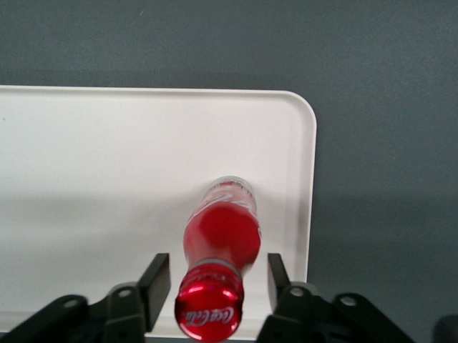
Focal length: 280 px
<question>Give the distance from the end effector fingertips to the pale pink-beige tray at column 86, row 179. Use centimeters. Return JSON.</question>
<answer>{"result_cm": 20.4}</answer>
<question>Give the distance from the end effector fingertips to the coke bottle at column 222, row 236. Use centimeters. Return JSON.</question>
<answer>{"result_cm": 2.0}</answer>
